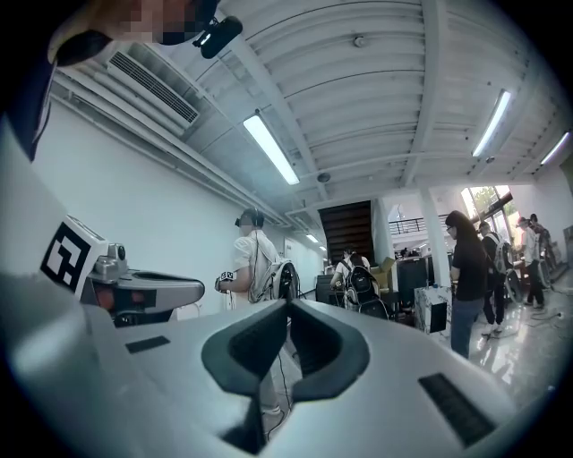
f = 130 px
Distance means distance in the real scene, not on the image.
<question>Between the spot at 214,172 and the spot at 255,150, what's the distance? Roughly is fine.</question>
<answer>0.7 m</answer>
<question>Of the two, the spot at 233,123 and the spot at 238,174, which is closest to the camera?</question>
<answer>the spot at 233,123</answer>
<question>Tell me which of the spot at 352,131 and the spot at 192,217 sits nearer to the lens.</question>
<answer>the spot at 352,131</answer>
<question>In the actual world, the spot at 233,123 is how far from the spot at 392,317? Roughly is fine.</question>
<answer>3.6 m</answer>
